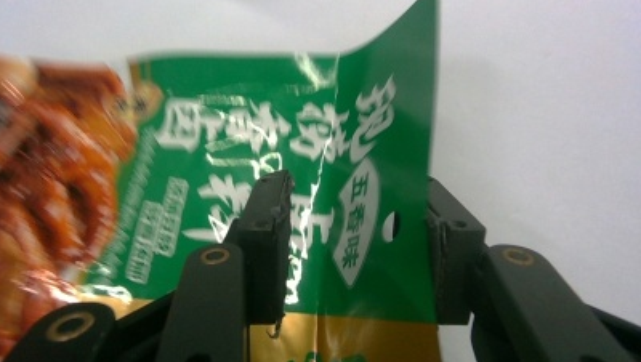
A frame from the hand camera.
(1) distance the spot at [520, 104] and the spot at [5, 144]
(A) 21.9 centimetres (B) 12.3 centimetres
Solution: A
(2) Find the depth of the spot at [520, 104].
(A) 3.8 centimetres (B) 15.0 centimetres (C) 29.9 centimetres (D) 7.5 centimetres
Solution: B
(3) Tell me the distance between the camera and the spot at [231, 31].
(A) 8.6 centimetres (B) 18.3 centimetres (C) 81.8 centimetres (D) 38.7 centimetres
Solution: B
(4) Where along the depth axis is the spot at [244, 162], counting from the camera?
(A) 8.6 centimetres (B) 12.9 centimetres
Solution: B
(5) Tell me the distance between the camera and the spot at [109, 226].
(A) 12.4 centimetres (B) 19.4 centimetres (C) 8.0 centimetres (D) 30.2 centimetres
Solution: A
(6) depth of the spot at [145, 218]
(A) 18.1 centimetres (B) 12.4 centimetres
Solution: B
